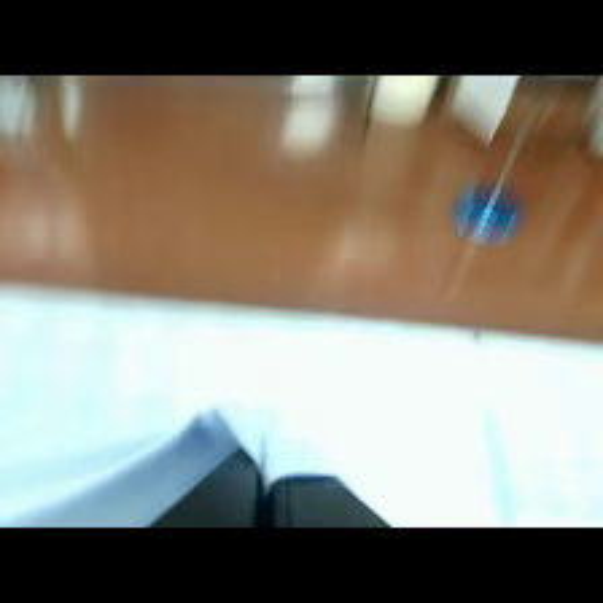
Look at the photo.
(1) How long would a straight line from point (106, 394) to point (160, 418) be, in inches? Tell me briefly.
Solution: ~2.7 inches
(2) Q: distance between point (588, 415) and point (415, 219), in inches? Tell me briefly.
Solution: Just about 13.9 inches.
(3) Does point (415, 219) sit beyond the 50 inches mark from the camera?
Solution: No
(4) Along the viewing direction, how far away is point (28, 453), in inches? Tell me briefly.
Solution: Roughly 25.0 inches from the viewpoint.
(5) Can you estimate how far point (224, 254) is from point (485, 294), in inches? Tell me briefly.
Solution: I get 13.9 inches.
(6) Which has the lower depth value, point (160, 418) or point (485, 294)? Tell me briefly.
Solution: It's point (160, 418).
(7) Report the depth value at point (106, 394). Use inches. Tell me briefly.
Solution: The camera is 27.0 inches from point (106, 394).
